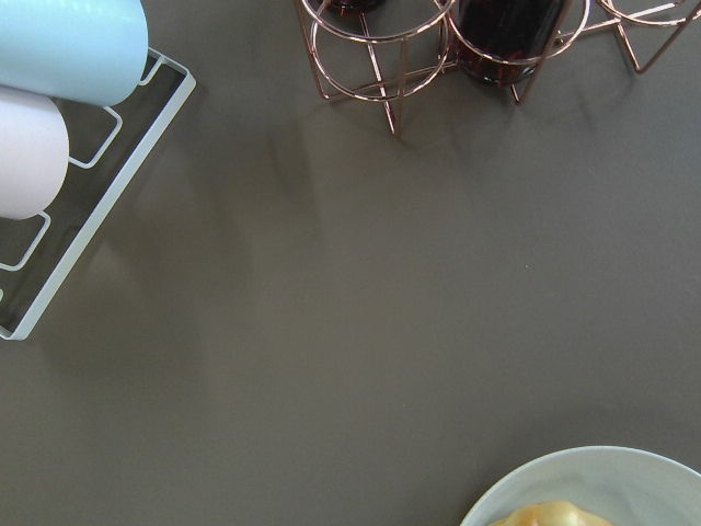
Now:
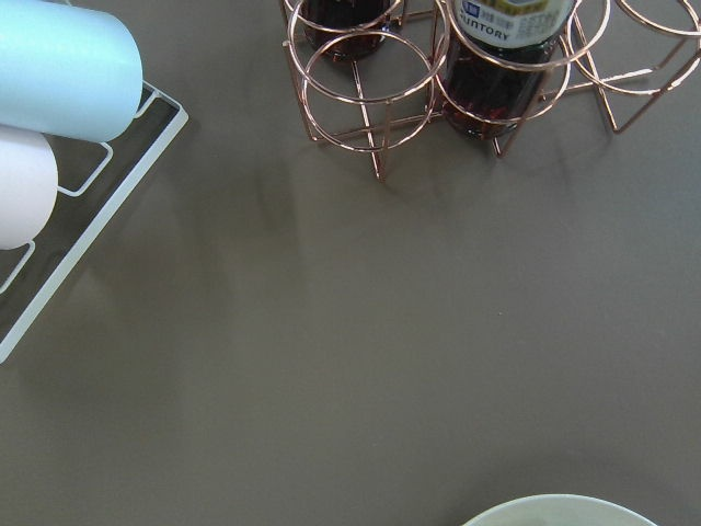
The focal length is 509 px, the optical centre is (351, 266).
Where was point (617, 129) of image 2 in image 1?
[639, 69]
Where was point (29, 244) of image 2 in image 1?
[43, 218]
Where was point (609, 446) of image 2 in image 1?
[645, 395]
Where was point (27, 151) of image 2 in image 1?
[36, 115]
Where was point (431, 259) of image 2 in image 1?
[451, 213]
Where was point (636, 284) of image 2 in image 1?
[667, 228]
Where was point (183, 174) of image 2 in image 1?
[194, 141]
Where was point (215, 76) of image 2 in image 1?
[221, 39]
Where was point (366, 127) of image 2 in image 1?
[378, 82]
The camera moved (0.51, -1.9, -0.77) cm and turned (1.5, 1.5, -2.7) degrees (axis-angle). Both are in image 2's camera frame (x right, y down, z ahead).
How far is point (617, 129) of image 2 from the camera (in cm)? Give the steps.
Same point in image 1: (639, 69)
Lens distortion: small
With the camera's turn undone = (639, 69) rotated by (-1.5, -1.5, 2.7) degrees = (627, 100)
Shift in y = 100 − 129 = -29 px
Pixels from centre = 100 − 266 = -166 px
Depth = (focal length × move down − pixels from centre × move ahead) ÷ shift = (509 × (-1.9) − (-166) × (-0.77)) ÷ (-29) = (-967.1 − 127.82) ÷ (-29) = -1094.92 ÷ (-29) = 37.8 cm
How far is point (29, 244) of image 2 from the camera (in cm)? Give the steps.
Same point in image 1: (43, 218)
Lens distortion: small
With the camera's turn undone = (43, 218) rotated by (-1.5, -1.5, 2.7) degrees = (28, 216)
Shift in y = 216 − 244 = -28 px
Pixels from centre = 216 − 266 = -50 px
Depth = (focal length × move down − pixels from centre × move ahead) ÷ shift = (509 × (-1.9) − (-50) × (-0.77)) ÷ (-28) = (-967.1 − 38.5) ÷ (-28) = -1005.6 ÷ (-28) = 35.9 cm
